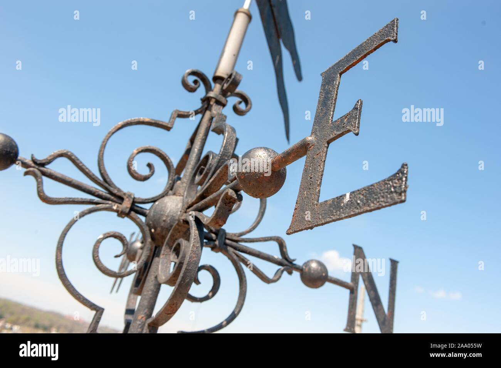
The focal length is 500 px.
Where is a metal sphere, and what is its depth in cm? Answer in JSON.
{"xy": [259, 173], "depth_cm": 67.4}
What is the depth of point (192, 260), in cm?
85.9
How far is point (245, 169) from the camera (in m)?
0.682
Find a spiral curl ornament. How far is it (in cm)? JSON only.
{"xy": [98, 260], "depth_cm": 94.6}
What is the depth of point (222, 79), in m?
1.179
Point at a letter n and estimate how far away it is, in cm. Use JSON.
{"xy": [372, 295], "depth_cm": 145.8}
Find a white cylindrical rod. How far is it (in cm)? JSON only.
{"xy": [232, 44], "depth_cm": 122.5}
